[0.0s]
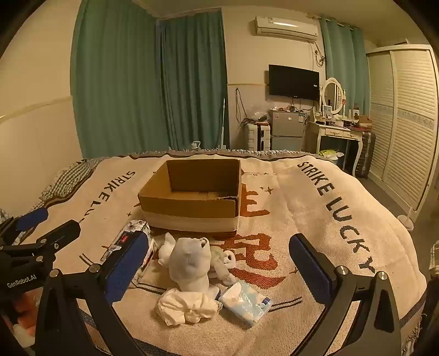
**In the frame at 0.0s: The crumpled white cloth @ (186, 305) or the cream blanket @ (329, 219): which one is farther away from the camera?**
The cream blanket.

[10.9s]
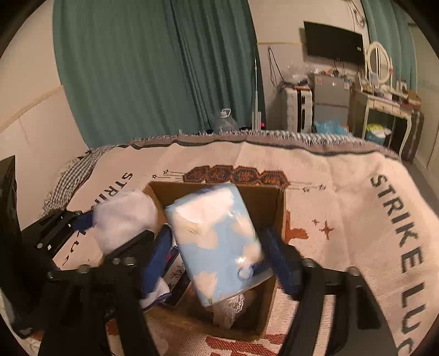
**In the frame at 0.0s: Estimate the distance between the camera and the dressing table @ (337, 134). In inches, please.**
Approx. 64.6 in.

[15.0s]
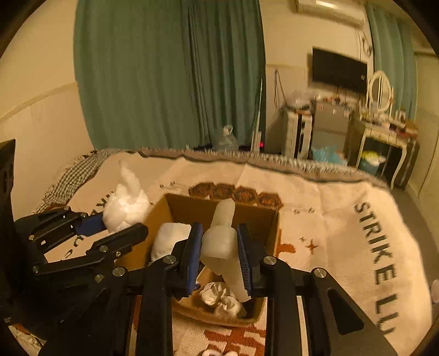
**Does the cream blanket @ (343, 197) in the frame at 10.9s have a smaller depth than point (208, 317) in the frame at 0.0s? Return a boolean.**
False

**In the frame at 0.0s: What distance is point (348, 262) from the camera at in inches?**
Approx. 7.5 in.

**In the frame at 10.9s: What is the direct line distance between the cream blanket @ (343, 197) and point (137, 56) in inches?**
Approx. 65.6 in.

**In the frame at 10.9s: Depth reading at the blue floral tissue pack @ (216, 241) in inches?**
Approx. 4.1 in.

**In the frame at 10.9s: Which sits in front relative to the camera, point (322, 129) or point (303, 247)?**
Point (303, 247).

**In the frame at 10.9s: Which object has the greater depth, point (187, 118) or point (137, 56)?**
Point (187, 118).

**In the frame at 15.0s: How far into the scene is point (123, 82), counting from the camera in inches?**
Approx. 37.7 in.

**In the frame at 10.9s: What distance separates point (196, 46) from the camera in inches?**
Approx. 60.9 in.

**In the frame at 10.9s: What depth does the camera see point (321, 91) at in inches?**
Approx. 47.0 in.

